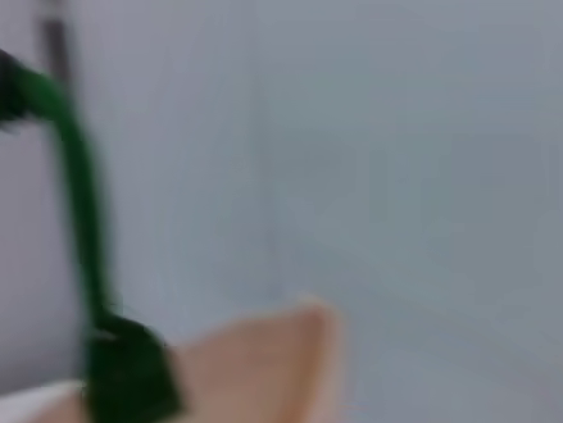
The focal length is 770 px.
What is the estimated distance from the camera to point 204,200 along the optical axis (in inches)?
28.08

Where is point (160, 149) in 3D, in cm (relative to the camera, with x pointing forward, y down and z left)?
(75.7, -6.1, 11.7)

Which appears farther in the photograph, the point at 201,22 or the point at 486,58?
the point at 201,22

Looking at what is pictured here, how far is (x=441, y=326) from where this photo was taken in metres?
0.493

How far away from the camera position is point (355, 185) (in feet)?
1.728

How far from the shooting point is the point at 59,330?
95.1 cm

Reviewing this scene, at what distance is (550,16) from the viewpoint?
0.377 m

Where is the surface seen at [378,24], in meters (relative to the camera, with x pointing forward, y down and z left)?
(0.475, -0.114, -0.060)

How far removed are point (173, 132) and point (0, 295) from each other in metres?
0.324

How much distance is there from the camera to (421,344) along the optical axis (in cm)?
51.4

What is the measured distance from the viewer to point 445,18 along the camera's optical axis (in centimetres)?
43.0

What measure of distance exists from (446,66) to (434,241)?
10.9 cm

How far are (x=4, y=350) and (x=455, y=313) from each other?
0.613 meters

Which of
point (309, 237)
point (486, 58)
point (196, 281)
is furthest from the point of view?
point (196, 281)

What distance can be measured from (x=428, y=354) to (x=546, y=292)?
115mm

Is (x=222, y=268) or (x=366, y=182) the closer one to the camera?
(x=366, y=182)

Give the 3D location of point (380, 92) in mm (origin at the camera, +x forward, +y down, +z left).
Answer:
(487, -75, -62)

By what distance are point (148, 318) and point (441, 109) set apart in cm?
51.6

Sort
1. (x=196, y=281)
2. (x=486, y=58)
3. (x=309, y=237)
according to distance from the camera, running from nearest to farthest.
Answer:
1. (x=486, y=58)
2. (x=309, y=237)
3. (x=196, y=281)

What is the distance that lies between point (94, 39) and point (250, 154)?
284 mm

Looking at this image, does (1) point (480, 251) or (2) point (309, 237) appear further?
(2) point (309, 237)

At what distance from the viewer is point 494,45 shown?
408mm

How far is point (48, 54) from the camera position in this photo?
849 mm
